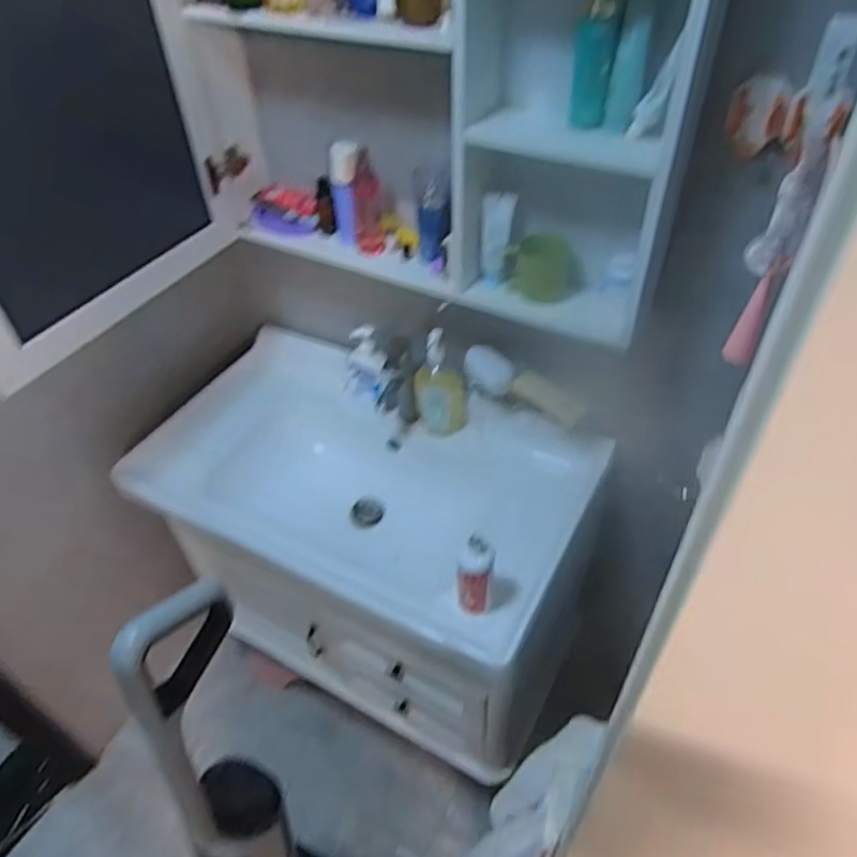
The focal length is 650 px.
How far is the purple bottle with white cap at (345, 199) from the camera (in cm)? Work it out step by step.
Endpoints: (346, 139), (344, 243)
Actual size ≈ 17.0 cm
Size in pixels = sqrt((346 - 344)^2 + (243 - 139)^2) = 104 px
Distance from the camera = focal length * actual size / size in pixels = 650 * 17.0 / 104 = 106.2 cm
